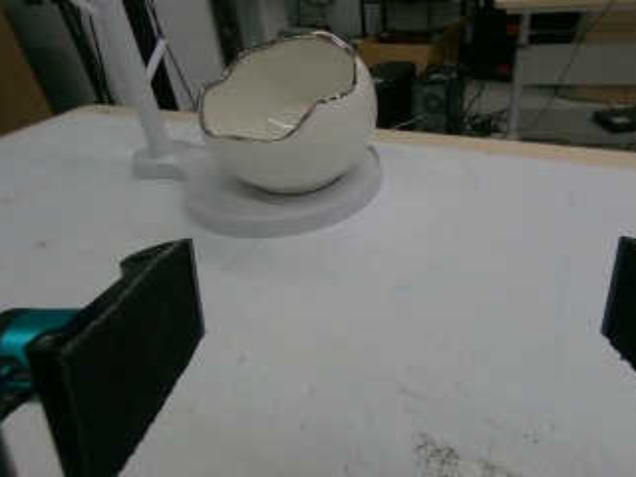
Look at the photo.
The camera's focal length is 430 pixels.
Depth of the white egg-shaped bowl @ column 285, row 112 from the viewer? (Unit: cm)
Approximately 37.9 cm.
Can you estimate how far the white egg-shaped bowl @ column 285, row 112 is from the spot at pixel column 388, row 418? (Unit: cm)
Approximately 27.6 cm.
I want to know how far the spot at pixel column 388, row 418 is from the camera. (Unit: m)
Approximately 0.188 m.
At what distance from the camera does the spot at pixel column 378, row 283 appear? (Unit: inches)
Approximately 10.3 in.
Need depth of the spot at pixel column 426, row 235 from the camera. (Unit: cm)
Approximately 29.4 cm.
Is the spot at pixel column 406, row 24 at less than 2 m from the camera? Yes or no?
No.
